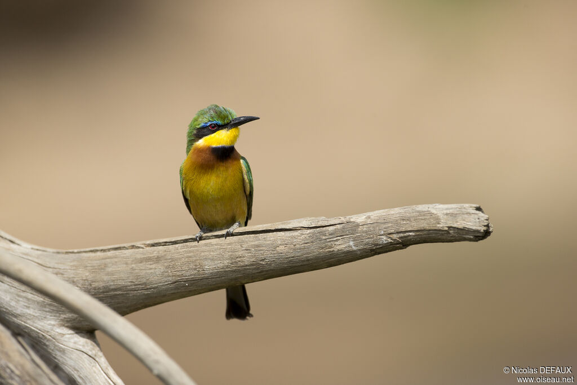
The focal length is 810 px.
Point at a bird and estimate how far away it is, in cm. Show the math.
Location: (218, 184)
Edges: (209, 106), (235, 317)
Size in the image = sqrt((235 - 209)^2 + (317 - 106)^2) = 213 px
Real size ≈ 14.0 cm
Distance = focal length * real size / size in the image = 810 * 14.0 / 213 = 53.2 cm
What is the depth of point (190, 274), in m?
0.440
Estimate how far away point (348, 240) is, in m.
0.420
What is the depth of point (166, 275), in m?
0.440
